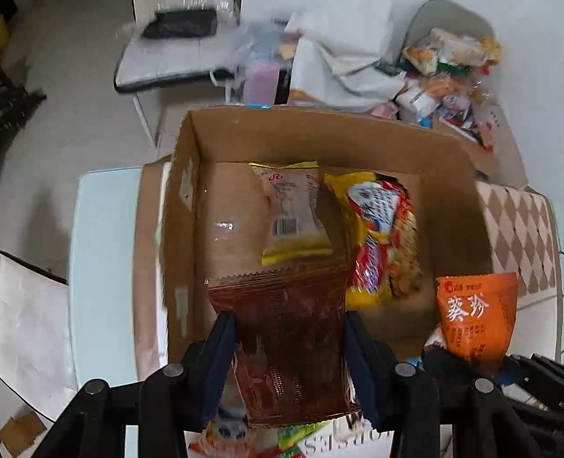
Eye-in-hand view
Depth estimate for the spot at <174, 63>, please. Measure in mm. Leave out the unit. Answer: 694
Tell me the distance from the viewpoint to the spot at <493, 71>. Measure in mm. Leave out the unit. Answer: 707
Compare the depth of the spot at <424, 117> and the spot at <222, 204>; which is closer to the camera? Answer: spot at <222, 204>
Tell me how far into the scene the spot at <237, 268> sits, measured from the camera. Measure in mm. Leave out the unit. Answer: 305
